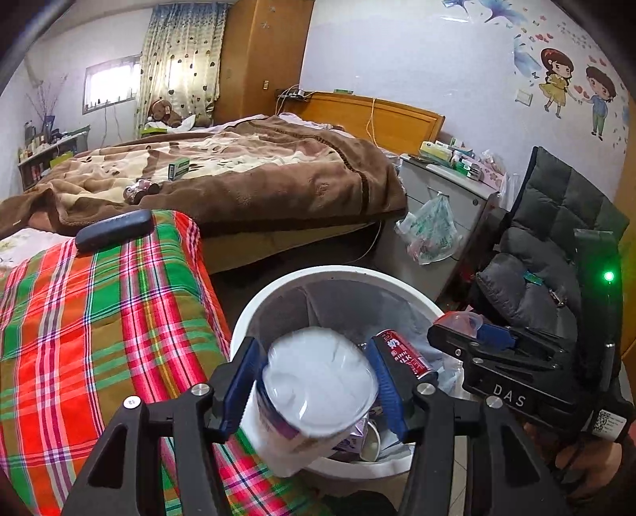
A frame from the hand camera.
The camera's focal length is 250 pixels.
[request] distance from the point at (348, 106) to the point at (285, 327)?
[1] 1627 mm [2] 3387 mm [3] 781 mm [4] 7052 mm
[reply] [1] 1627 mm
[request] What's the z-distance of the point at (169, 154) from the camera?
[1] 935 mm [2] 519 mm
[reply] [1] 935 mm
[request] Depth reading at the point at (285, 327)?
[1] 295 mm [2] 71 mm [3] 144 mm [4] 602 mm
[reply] [1] 295 mm
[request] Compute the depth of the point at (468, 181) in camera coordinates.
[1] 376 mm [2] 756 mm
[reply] [2] 756 mm
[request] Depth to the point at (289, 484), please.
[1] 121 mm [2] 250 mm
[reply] [1] 121 mm
